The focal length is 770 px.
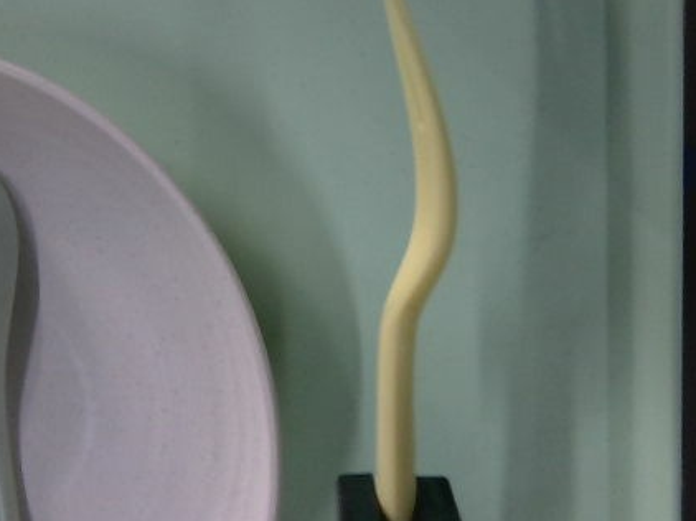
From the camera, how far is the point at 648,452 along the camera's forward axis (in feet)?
0.613

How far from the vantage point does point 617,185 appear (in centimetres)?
18.6

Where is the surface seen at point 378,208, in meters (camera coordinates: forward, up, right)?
(0.198, 0.013, 0.008)

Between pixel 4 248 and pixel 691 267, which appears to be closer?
pixel 691 267

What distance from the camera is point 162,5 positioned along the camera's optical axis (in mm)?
203

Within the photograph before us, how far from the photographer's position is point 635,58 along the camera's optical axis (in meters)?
0.181

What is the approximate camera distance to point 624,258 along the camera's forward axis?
0.613ft

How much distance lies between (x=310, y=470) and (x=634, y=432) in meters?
0.084

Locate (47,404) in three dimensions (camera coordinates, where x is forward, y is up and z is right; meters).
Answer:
(0.218, -0.041, -0.086)

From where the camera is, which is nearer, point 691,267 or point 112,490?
point 691,267

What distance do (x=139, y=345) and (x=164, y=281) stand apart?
0.068ft

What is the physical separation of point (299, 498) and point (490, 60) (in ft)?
0.417

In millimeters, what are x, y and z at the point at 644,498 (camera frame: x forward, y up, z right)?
(188, -58, 72)

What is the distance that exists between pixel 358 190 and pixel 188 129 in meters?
0.049

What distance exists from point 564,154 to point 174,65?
4.12 inches

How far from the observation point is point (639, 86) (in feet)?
0.597

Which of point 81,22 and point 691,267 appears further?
point 81,22

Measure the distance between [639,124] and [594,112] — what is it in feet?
0.035

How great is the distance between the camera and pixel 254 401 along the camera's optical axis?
189 mm

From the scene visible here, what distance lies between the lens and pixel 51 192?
8.17 inches

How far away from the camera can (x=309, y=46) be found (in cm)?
19.7
